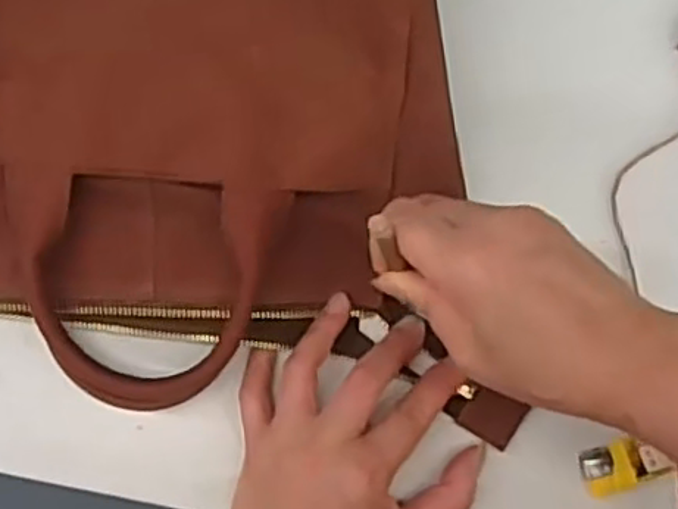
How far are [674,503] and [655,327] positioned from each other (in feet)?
0.41

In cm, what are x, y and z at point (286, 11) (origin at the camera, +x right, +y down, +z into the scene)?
(-2.4, -10.4, 37.3)

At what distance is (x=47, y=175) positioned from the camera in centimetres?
39.3

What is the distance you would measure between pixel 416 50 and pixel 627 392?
0.17 m

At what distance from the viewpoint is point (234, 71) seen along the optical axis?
0.38 metres

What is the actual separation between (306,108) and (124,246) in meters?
0.12

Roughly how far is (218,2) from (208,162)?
7.0 cm

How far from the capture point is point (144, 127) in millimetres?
387

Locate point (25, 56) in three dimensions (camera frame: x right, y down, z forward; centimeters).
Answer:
(-14.2, -8.9, 37.9)

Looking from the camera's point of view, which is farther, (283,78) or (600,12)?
(600,12)

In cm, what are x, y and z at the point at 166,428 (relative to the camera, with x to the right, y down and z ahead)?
(-9.0, 9.0, 44.5)

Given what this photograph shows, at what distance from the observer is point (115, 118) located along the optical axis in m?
0.39

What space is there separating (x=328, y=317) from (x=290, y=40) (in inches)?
5.47

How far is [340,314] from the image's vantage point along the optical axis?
0.44 meters

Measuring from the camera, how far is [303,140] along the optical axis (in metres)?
0.40

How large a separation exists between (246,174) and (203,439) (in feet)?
0.47

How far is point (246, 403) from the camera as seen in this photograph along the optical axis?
1.407 feet

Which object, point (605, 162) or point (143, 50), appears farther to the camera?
point (605, 162)

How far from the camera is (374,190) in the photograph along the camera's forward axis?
41.9 centimetres

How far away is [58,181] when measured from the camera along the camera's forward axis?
1.293 ft
